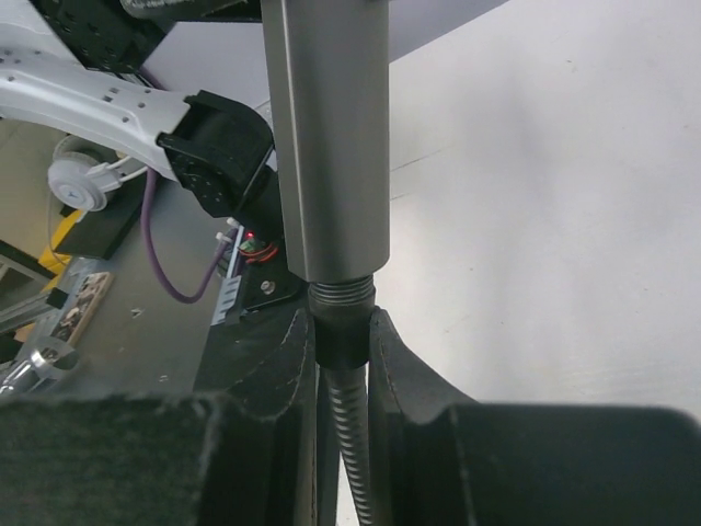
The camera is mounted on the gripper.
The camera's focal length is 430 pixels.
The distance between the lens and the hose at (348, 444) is 13.8 cm.
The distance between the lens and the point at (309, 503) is 7.5 cm.
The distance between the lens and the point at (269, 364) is 9.6 cm.
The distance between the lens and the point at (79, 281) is 69.0 cm.
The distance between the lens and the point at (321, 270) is 12.2 cm.
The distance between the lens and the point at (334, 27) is 9.6 cm.
